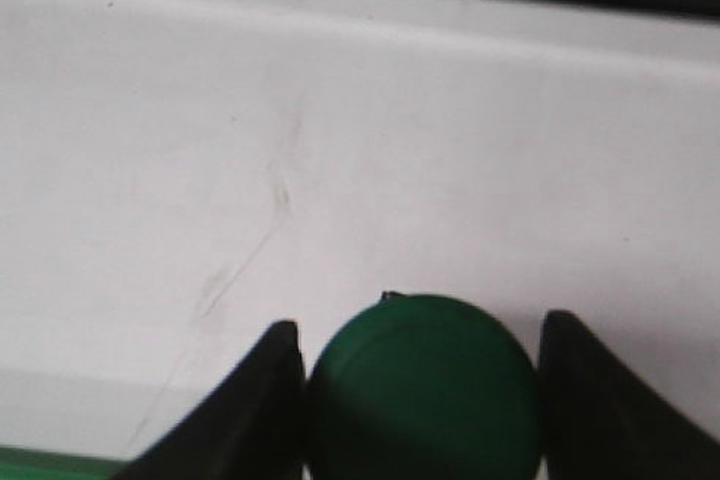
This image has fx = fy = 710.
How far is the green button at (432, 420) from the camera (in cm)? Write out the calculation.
True size: about 3.3 cm
Edge pixels: (308, 420), (539, 420)
Size in pixels = 539 - 308 = 231 px
Distance from the camera = focal length * true size / size in pixels = 710 * 3.3 / 231 = 10.1 cm
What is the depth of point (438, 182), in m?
0.243
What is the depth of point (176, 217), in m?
0.241
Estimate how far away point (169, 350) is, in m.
0.229
